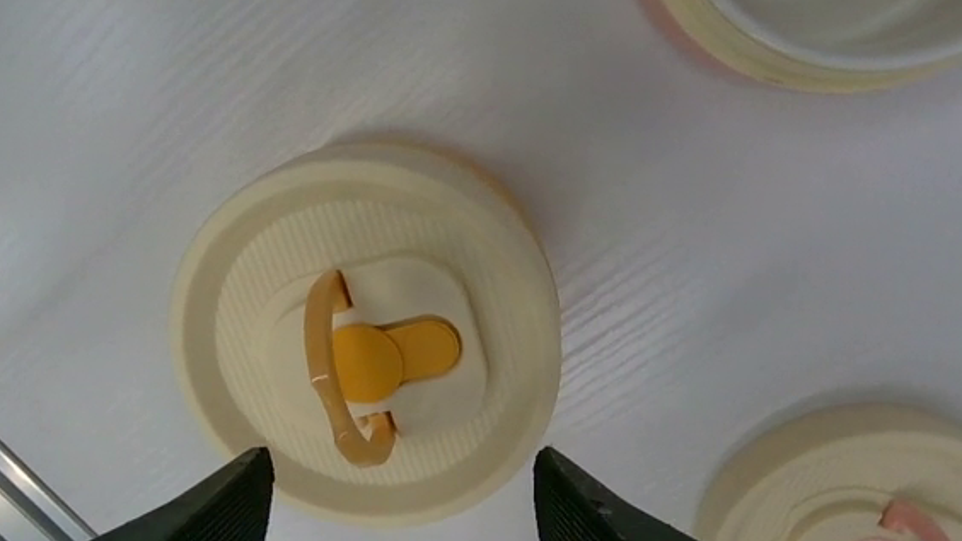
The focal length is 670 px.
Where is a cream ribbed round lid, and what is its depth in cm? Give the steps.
Position in the image: (394, 234)
Edges: (173, 334), (558, 334)
Apparent span = 558 − 173 = 385 px
Physical span ≈ 11.2 cm
Distance from the camera = focal length × physical span / apparent span = 670 × 11.2 / 385 = 19.5 cm
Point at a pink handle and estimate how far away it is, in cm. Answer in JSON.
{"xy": [903, 516], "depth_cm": 24.1}
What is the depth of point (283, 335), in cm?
19.4
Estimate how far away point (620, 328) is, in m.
0.24
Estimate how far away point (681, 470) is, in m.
0.26
